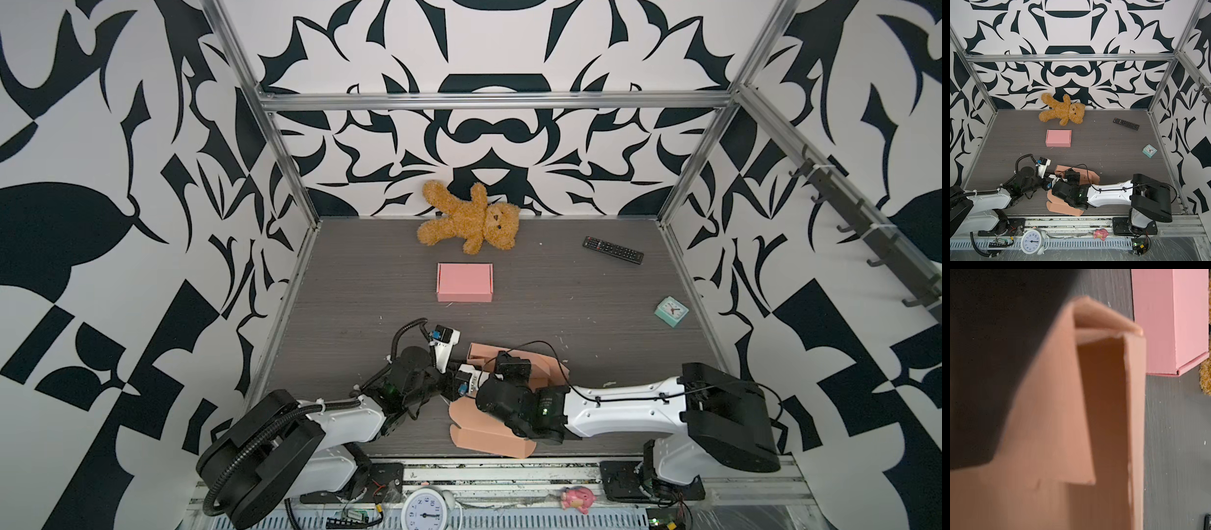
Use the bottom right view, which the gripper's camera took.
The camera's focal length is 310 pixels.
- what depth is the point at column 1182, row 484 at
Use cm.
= 42.3
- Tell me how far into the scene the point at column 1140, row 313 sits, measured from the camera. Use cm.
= 28.3
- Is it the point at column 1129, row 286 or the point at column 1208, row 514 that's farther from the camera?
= point at column 1208, row 514
